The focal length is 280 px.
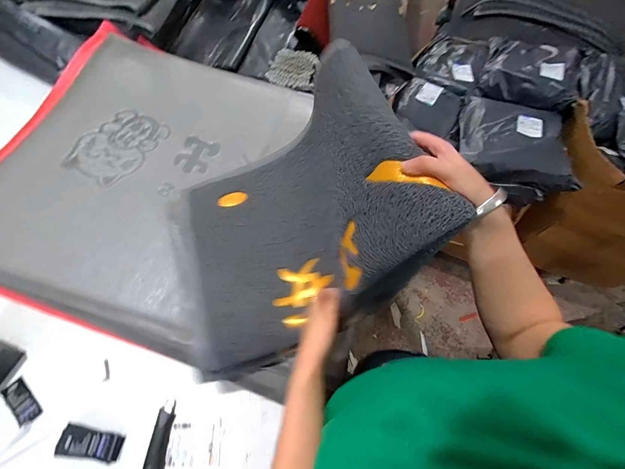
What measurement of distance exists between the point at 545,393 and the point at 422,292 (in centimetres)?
134.3

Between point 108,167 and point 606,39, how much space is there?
220.8cm

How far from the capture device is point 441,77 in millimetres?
1177

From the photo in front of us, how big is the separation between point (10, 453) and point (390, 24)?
1519 millimetres

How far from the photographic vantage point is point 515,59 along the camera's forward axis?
1.132 metres

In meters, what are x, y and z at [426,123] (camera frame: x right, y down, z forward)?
(0.440, -0.430, 1.098)

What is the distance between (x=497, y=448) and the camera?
0.656 ft

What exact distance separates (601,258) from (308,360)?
1.444 meters

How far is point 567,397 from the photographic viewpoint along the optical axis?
214 millimetres

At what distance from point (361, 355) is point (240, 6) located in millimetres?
1567

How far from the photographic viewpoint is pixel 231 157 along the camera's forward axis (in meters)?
0.740

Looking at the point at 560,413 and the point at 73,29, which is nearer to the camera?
the point at 560,413

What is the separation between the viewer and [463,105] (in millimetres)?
1129

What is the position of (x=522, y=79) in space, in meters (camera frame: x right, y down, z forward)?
(0.804, -0.592, 1.089)

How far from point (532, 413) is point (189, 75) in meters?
1.081

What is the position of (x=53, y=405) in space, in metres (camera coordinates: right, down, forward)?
(-0.484, 0.320, 0.532)

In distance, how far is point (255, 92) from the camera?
2.980 ft

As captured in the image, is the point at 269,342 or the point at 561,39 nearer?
the point at 269,342

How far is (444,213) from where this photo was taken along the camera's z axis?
314 millimetres

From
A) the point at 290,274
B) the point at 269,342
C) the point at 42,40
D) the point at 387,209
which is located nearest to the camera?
the point at 387,209

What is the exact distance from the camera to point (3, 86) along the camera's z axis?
848 millimetres

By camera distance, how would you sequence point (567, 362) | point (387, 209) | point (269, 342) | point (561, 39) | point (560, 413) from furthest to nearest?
point (561, 39) → point (269, 342) → point (387, 209) → point (567, 362) → point (560, 413)
